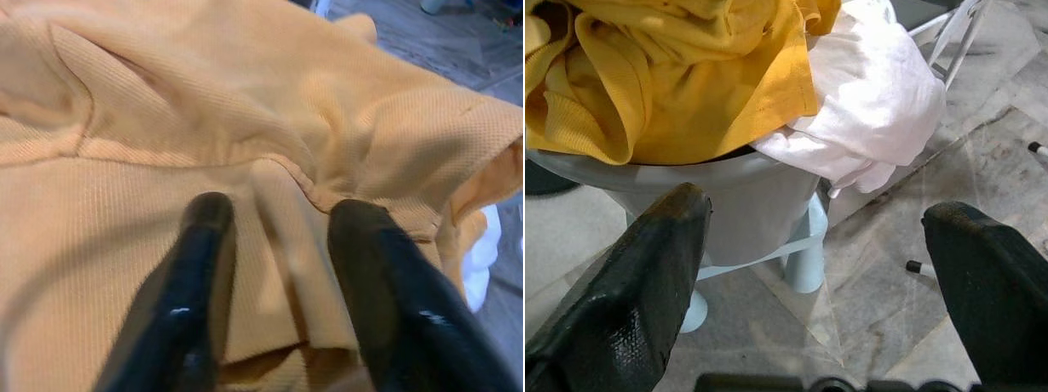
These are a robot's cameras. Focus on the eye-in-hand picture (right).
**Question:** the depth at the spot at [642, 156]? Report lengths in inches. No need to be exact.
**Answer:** 8

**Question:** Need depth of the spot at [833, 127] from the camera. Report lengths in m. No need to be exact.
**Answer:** 0.22

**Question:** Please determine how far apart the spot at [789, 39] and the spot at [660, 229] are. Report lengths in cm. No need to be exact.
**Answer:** 18

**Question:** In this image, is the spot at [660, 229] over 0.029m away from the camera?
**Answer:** Yes

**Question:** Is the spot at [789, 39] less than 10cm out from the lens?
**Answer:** No

